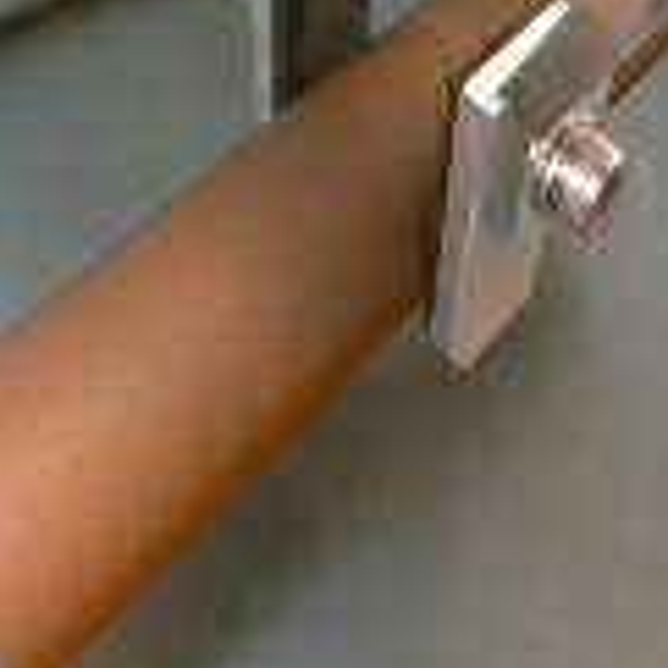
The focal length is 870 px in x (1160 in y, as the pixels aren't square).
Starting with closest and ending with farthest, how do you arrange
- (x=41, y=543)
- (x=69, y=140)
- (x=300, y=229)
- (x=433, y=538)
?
(x=41, y=543) → (x=300, y=229) → (x=433, y=538) → (x=69, y=140)

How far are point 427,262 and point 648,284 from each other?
0.225 feet

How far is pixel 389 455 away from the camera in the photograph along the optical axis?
16.3 centimetres

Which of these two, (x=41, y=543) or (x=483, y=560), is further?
(x=483, y=560)

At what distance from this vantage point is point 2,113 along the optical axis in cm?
20.6

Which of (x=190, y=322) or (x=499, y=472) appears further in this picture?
(x=499, y=472)

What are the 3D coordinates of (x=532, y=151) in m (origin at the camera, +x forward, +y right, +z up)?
(0.124, 0.028, 0.019)

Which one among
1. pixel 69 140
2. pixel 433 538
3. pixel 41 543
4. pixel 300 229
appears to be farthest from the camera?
pixel 69 140

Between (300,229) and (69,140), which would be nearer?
(300,229)

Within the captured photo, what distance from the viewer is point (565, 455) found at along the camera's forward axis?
0.541 ft

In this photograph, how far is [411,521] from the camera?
157 millimetres

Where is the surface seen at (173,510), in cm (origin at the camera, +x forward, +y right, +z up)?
(11.8, -2.2, -1.8)

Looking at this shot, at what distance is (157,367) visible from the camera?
11.9cm

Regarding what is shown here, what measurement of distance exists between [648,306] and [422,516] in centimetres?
6.5

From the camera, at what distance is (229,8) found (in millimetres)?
228

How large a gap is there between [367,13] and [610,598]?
0.091 m

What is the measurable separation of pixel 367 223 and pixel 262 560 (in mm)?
49

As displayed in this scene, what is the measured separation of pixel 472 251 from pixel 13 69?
13.5cm

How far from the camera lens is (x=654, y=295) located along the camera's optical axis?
18.6cm

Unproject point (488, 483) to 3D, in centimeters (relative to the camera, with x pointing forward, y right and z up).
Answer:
(16.1, 2.9, -2.1)

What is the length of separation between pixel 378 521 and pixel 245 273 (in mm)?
48

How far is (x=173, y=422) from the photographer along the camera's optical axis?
118 millimetres

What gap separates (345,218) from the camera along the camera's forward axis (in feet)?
0.449
